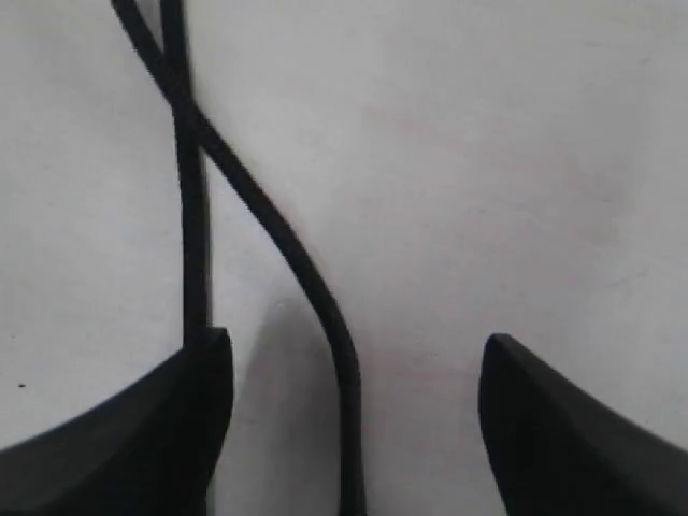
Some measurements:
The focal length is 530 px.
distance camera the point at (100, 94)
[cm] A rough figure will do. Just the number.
16
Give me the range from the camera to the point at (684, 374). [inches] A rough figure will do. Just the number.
6
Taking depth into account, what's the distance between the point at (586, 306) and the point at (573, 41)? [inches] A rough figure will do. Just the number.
3
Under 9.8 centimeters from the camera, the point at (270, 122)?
no
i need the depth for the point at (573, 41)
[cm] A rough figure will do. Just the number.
17
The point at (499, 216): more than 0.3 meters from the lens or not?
no
